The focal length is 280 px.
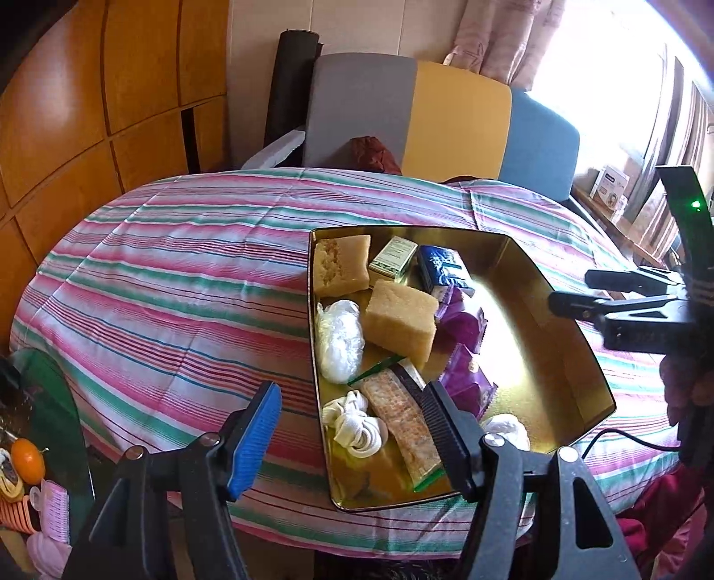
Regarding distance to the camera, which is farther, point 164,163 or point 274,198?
point 164,163

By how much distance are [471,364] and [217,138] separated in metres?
1.37

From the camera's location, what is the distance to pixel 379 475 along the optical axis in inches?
6.74

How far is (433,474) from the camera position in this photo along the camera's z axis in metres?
0.16

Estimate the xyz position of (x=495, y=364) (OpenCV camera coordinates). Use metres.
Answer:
(0.149, 0.054, 0.252)

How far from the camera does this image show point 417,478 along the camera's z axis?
15.9 cm

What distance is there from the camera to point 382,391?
0.663 feet

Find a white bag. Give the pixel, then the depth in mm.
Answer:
(339, 339), 216 mm

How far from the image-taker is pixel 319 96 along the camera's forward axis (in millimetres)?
777

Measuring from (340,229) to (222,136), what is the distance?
47.62 inches

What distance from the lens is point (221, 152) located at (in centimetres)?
105.7

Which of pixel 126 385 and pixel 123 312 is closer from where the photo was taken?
pixel 126 385

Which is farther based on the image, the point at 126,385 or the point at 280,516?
the point at 126,385

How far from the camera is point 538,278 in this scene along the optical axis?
28.0 cm

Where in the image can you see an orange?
[27,460]

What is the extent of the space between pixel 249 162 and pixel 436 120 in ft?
2.17

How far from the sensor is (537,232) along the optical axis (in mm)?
464

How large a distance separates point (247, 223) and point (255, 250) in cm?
7.2

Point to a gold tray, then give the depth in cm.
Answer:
[309,312], 20.9 cm

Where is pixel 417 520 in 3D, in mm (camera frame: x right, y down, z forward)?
(50, 156, 157)

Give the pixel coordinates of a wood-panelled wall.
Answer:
(89,112)

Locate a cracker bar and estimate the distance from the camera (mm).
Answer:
(401, 420), 184 mm
